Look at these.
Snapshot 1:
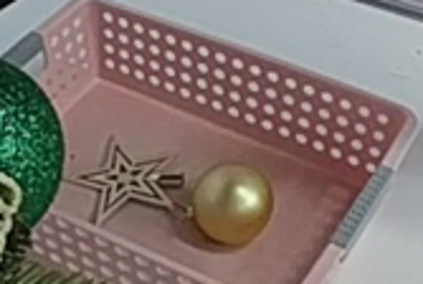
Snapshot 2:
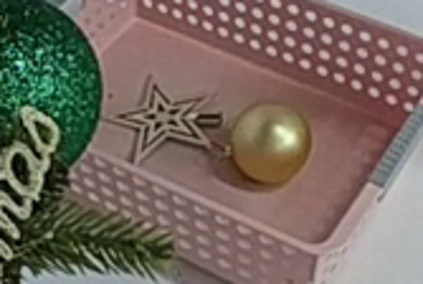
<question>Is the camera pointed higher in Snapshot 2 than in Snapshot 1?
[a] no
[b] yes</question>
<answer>[a] no</answer>
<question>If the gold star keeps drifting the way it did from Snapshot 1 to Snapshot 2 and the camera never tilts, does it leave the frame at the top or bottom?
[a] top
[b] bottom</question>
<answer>[a] top</answer>
